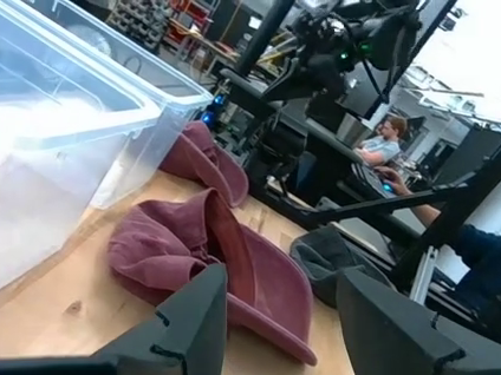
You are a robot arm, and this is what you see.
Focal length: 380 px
Is the maroon hat located at (174, 237) positioned to the left or right of the gripper in this frame? Format: JSON Answer: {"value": "left"}
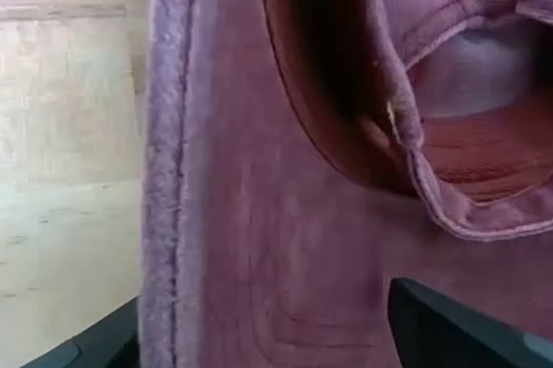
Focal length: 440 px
Is the maroon hat located at (395, 127) positioned to the left or right of the gripper in this frame? Format: JSON Answer: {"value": "right"}
